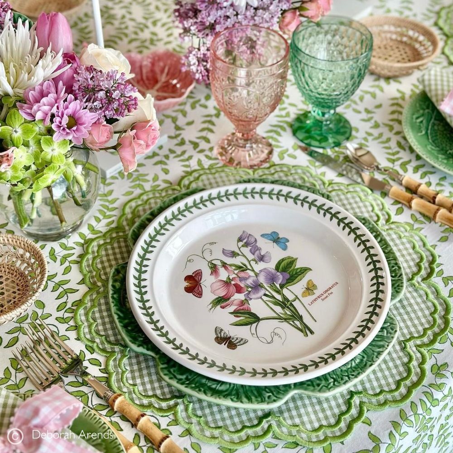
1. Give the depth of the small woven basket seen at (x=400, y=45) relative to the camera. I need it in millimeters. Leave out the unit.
1063
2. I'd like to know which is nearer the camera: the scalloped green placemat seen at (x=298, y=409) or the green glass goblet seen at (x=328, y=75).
scalloped green placemat
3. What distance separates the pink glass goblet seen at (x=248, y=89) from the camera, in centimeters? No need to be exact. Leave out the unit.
84
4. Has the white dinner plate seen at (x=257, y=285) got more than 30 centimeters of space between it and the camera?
yes
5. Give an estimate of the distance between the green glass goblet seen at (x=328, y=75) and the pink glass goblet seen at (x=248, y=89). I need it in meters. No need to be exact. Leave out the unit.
0.10
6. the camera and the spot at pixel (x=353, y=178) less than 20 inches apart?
no
